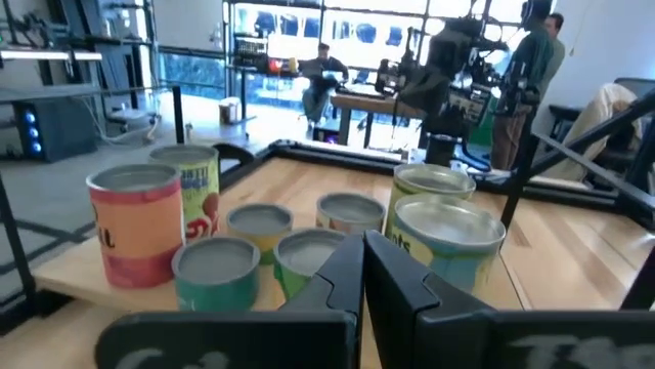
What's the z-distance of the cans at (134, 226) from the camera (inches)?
9.6 inches from the camera.
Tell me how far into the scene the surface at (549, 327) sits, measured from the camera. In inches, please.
Somewhere near 1.4 inches.
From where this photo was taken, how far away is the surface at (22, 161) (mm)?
Roughly 2665 millimetres.
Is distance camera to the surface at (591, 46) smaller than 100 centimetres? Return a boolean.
False
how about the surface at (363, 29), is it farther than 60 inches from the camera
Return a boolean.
True
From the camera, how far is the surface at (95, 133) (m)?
Somewhere near 3.001 metres.
